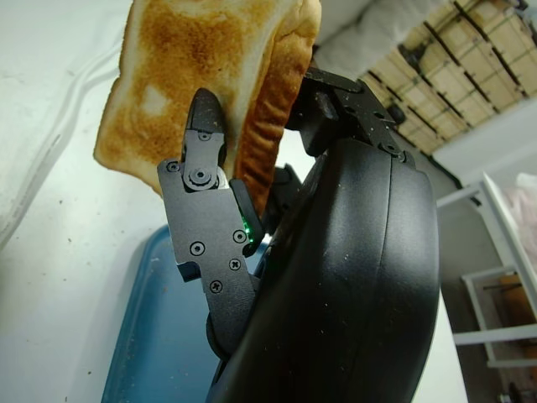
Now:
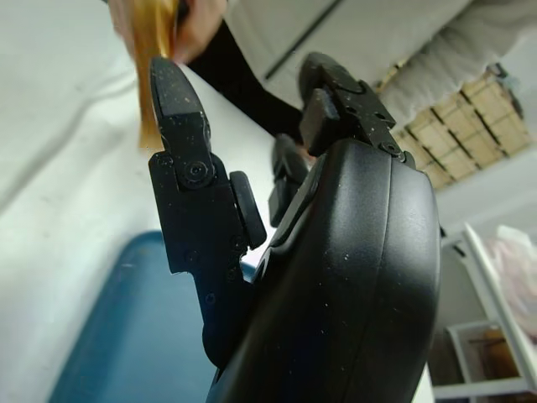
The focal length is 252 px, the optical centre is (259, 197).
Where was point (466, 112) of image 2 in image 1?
[483, 50]
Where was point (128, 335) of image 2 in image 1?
[165, 327]
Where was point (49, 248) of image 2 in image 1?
[73, 252]
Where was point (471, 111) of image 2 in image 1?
[488, 49]
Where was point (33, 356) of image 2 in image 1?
[76, 360]
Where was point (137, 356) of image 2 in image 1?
[176, 346]
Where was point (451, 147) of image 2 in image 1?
[468, 91]
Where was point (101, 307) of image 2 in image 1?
[134, 304]
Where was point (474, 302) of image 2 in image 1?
[489, 249]
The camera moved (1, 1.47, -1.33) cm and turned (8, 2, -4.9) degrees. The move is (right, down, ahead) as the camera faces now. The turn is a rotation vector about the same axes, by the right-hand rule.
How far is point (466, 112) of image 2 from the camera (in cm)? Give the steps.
Same point in image 1: (483, 50)
Lens distortion: too large to triangulate
Depth by eye ≈ 233.7 cm
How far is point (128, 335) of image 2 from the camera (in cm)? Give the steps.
Same point in image 1: (165, 327)
Lens distortion: small
With the camera's turn undone = (165, 327) rotated by (-8, -2, 4.9) degrees = (133, 368)
Parallax in y = 368 − 335 = 33 px
Pixels from centre = 368 − 197 = 171 px
Depth = (focal length × move down − pixels from centre × move ahead) ÷ parallax = (252 × 1.47 − 171 × (-1.33)) ÷ 33 = (370.44 − (-227.43)) ÷ 33 = 597.87 ÷ 33 = 18.1 cm
